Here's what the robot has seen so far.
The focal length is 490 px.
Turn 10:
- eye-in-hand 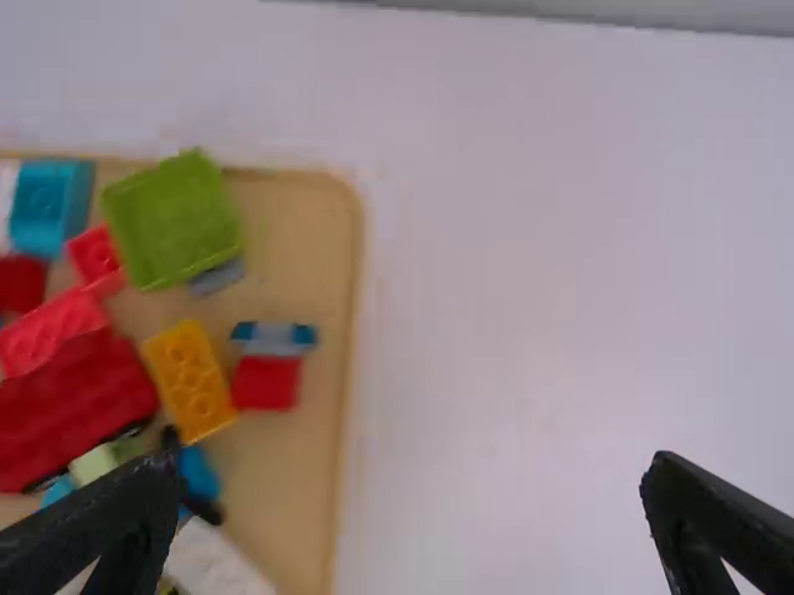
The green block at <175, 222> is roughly 0.065 metres across.
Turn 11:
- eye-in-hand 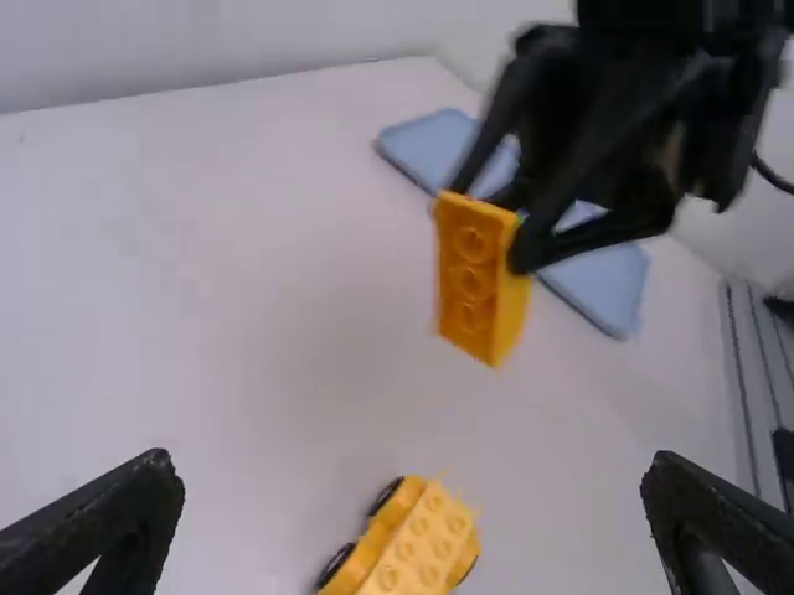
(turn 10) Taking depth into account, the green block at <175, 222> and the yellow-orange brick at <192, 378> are 0.093 metres apart.
